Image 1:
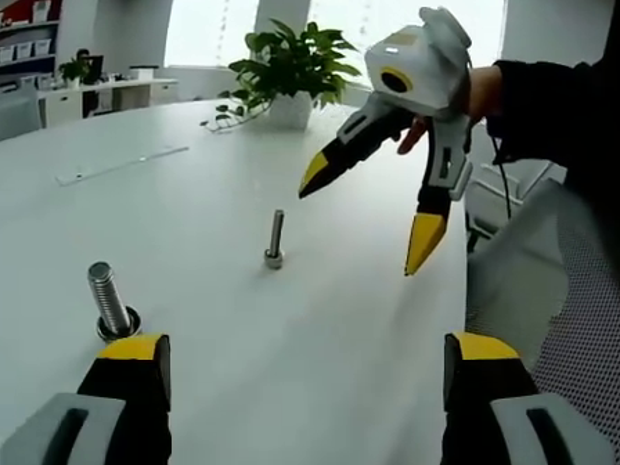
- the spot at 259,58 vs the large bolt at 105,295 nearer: large bolt at 105,295
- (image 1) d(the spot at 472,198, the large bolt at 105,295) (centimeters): 160
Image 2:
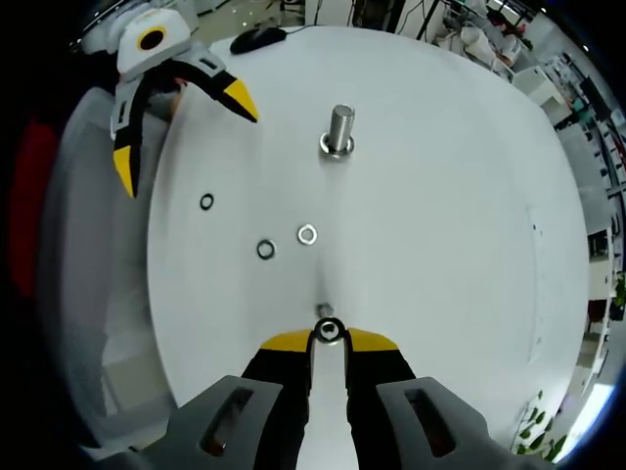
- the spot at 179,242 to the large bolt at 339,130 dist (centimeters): 20
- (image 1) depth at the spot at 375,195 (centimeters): 52
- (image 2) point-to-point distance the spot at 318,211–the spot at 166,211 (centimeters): 18
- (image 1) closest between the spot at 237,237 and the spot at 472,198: spot at 237,237
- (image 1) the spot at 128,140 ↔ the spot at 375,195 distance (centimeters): 60
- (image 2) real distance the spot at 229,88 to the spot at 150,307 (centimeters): 26
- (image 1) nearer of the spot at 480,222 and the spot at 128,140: spot at 128,140
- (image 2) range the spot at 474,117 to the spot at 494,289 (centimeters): 29
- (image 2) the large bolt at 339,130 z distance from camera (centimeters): 17
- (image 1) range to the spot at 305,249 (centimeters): 34
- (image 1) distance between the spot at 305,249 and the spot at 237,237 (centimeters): 8
